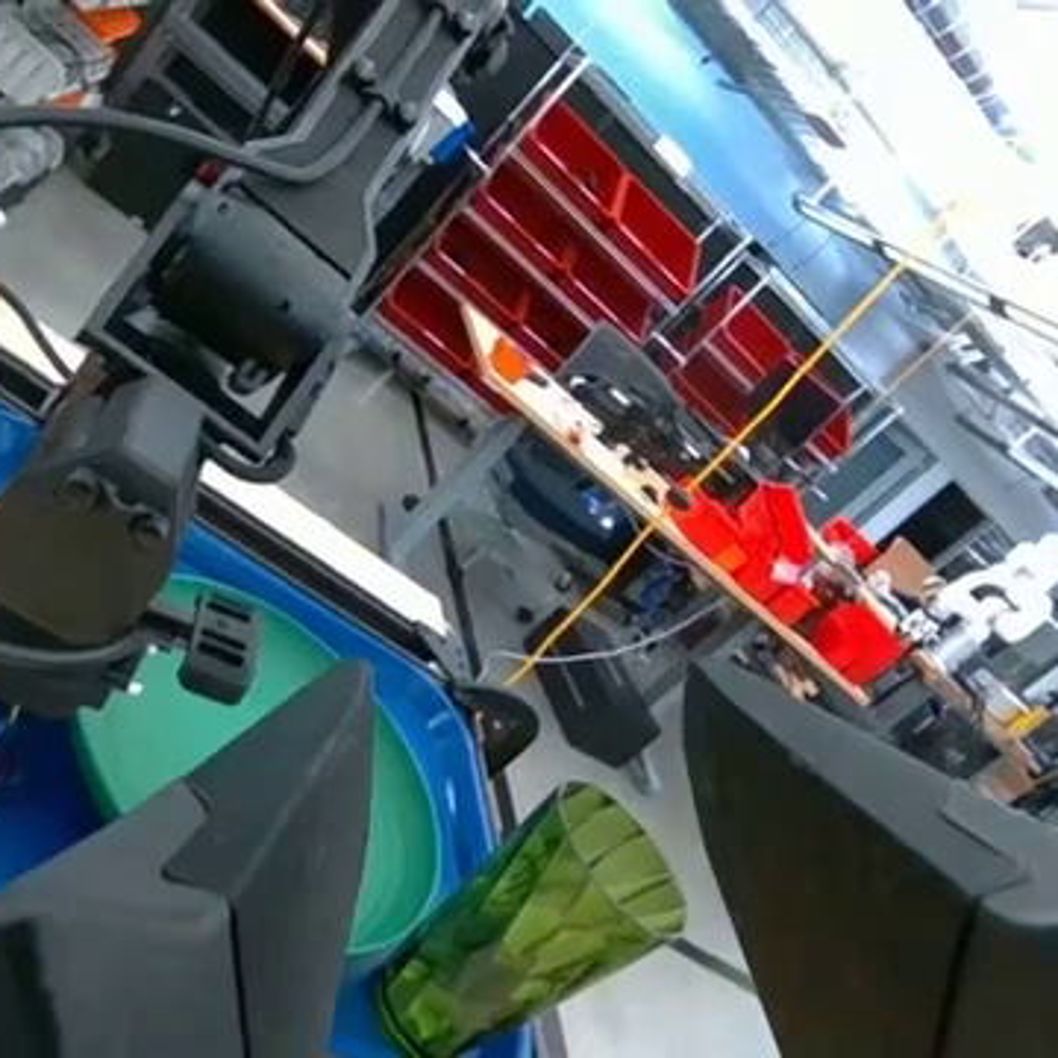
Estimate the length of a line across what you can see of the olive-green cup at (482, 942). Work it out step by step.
True span ≈ 16.2 cm
Endpoints: (380, 1004), (650, 842)
Apparent span = √((650 - 380)² + (1004 - 842)²) = 315 px
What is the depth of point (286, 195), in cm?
34.5
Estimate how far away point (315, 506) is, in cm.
289.1
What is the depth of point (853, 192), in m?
4.26
